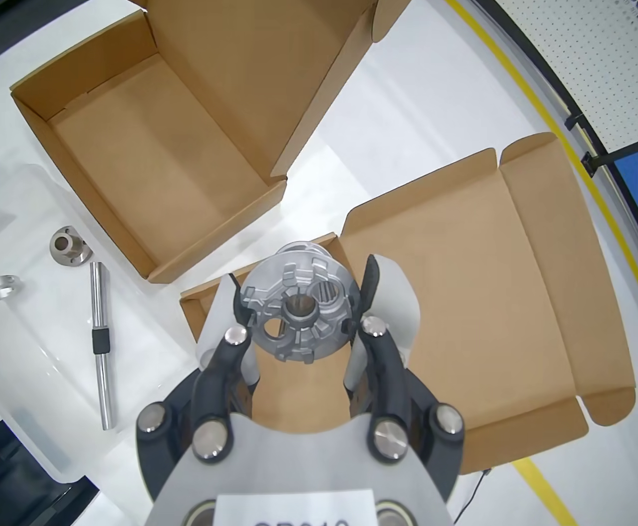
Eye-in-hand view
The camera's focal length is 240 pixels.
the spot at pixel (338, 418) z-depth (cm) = 35.9
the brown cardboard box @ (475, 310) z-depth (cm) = 28.4
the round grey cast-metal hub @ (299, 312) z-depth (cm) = 10.9
